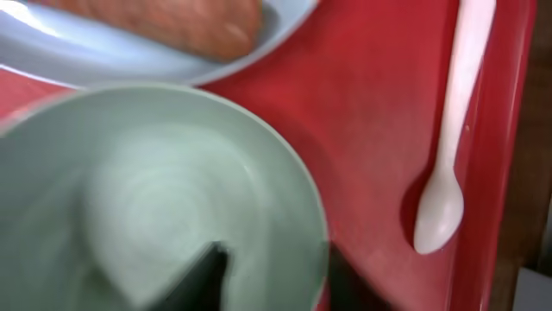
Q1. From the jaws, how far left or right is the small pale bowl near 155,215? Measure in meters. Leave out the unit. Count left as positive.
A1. +0.056

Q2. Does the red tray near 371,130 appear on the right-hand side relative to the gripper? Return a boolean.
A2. true

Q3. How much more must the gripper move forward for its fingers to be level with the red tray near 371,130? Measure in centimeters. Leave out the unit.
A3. 8.0

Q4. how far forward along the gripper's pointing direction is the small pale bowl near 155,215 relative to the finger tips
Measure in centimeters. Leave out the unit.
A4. 3.4

